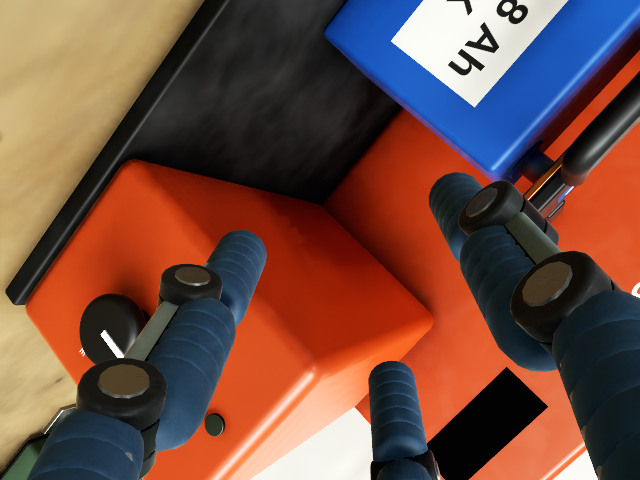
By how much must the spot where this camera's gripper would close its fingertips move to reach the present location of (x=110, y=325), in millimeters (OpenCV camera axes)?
(-105, 20, 79)

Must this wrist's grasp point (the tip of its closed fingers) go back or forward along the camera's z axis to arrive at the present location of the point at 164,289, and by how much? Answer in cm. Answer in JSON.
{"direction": "back", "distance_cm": 3.4}

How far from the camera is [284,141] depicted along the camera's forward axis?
38.0 cm

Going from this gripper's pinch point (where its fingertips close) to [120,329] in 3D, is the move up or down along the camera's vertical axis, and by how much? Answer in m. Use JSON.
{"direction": "down", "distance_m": 0.021}

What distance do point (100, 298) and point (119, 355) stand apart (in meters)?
0.027

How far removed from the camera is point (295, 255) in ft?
1.069

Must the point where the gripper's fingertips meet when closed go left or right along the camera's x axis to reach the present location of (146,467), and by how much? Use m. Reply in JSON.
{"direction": "left", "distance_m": 0.044}

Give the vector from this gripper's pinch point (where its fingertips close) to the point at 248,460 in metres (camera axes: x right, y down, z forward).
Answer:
(-0.045, 0.082, 0.086)

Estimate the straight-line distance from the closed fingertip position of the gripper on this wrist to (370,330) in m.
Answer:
0.149

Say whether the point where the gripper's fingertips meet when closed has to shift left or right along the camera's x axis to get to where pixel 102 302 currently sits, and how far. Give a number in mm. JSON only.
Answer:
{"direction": "left", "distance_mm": 109}

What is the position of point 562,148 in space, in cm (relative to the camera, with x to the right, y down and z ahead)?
(18.2, -6.9, 41.7)

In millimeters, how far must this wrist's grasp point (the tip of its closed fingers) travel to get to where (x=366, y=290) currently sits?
205

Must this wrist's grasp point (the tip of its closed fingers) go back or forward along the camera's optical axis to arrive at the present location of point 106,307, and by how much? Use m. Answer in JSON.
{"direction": "forward", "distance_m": 0.080}

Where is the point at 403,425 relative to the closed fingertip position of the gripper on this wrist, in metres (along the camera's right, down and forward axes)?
(0.011, 0.035, -0.007)

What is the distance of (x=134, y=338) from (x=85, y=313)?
29mm

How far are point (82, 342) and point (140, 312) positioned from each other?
0.102ft

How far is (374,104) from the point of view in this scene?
0.438 m

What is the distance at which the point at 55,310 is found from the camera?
11.38 inches

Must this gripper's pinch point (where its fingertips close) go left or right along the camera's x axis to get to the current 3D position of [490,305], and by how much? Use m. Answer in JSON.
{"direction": "right", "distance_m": 0.017}

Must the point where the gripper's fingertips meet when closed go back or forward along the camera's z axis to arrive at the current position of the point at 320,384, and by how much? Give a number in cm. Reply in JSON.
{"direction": "forward", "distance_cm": 7.6}
